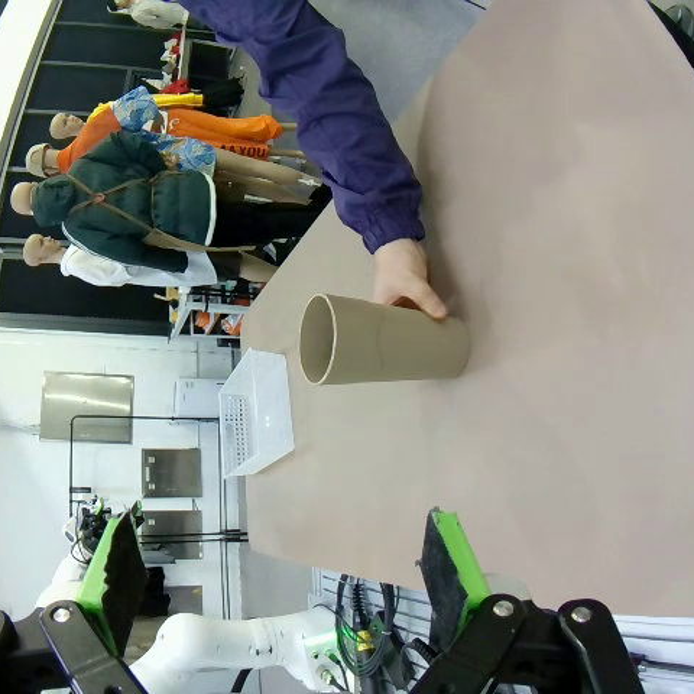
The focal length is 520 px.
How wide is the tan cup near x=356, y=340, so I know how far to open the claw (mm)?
About 70 mm, judging by the image.

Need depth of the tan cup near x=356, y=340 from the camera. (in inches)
Somewhere near 17.9 in.

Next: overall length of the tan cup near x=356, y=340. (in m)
Probably 0.172 m.

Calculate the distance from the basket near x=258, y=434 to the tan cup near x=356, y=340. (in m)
0.706 m

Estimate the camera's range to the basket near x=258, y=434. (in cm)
Roughly 113.1 cm from the viewpoint.

